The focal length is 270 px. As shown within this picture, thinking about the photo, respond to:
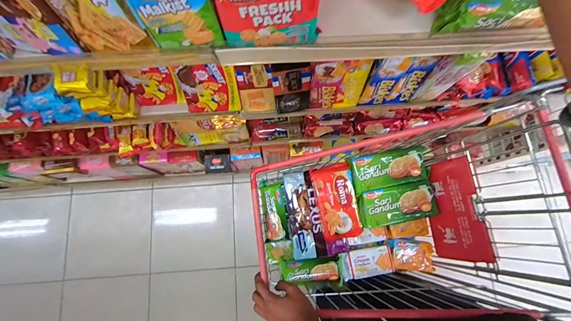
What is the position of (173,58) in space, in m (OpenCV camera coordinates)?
(-0.180, -0.165, 0.433)

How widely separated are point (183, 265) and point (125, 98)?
1.232 metres

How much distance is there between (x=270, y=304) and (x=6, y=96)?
736 millimetres

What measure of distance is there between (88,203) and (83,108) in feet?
3.747

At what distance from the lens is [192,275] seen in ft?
5.358

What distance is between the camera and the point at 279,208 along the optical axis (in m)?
0.765

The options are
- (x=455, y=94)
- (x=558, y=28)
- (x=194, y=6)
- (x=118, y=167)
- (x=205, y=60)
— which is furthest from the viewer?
(x=118, y=167)

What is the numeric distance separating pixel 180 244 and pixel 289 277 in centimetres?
110.8

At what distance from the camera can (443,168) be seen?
2.327ft

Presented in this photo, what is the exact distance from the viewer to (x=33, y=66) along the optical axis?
17.47 inches

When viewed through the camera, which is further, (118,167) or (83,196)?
(83,196)

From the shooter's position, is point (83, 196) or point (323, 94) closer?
point (323, 94)

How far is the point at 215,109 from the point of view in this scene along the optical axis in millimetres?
669

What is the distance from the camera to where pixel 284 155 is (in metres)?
1.096

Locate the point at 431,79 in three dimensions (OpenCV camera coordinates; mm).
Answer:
(319, -178, 590)

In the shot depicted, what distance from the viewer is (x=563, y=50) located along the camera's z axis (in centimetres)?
27.1

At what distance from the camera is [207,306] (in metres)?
1.681

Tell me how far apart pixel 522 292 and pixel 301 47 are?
2.218ft

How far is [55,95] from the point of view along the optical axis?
20.30 inches

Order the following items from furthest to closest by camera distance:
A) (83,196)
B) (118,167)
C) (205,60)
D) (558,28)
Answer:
(83,196), (118,167), (205,60), (558,28)

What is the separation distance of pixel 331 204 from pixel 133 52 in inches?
21.65

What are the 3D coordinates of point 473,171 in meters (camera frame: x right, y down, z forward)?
(0.447, 0.027, 0.643)

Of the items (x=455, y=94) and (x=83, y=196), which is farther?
(x=83, y=196)
